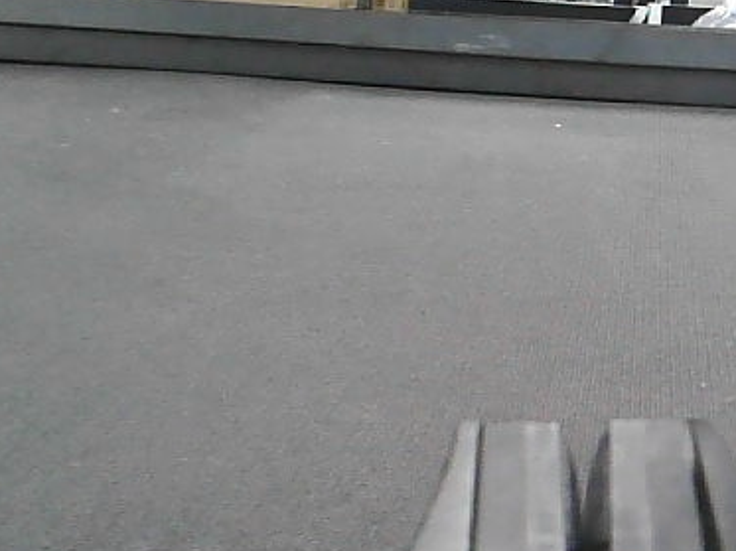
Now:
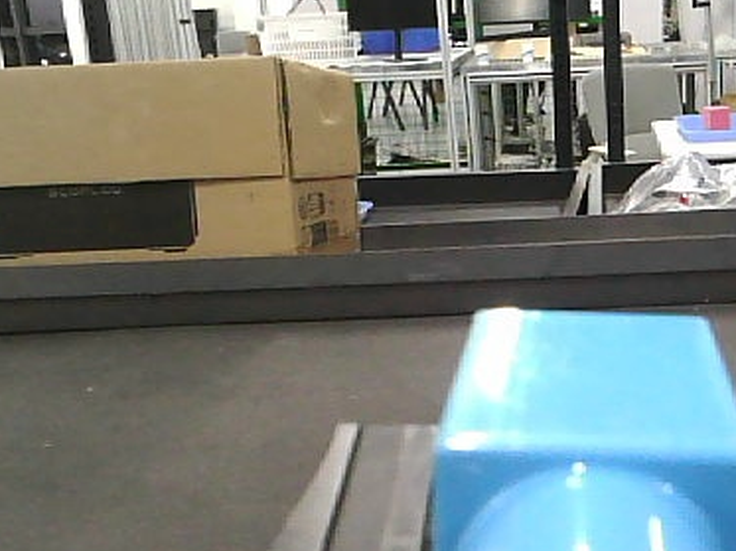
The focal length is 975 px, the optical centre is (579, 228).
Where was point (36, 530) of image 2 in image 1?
[45, 207]
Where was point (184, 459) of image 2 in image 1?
[205, 170]
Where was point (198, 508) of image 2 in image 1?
[215, 208]
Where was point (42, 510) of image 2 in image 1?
[53, 193]
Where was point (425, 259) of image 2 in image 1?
[473, 28]
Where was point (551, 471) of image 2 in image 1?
out of view
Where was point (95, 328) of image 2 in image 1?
[127, 67]
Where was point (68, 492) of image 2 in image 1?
[82, 183]
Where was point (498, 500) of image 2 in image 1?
out of view
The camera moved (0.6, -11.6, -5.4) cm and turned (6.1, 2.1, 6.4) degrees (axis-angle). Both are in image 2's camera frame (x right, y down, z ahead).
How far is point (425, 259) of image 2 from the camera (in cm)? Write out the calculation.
In image 1: (473, 28)
Lens distortion: small
Without the rotation = (473, 28) rotated by (-6.1, -2.1, -6.4) degrees = (423, 148)
Parallax in y = 148 - 259 = -111 px
Pixels from centre = 148 - 228 = -80 px
Depth = (focal length * move down - pixels from centre * move ahead) / parallax = (975 * (-11.6) - (-80) * (-5.4)) / (-111) = (-11310 - 432) / (-111) = -11742 / (-111) = 105.8 cm
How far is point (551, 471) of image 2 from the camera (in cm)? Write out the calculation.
In image 1: out of view, so can't triangulate
Estimated depth ~ 8.7 cm
